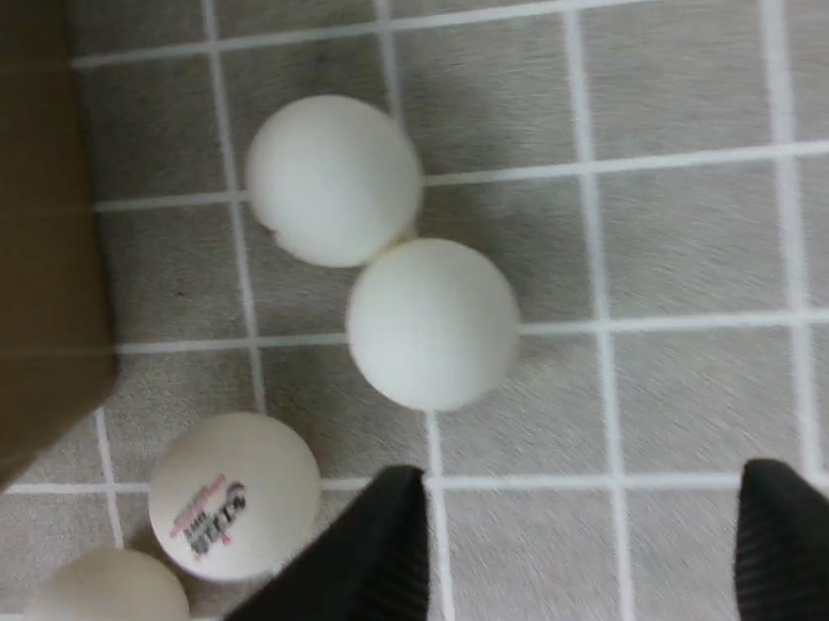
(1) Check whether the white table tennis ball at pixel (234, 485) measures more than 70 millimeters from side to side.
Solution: No
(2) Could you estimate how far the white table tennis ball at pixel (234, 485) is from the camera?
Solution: The distance from the camera to the white table tennis ball at pixel (234, 485) comes out to 211 millimeters.
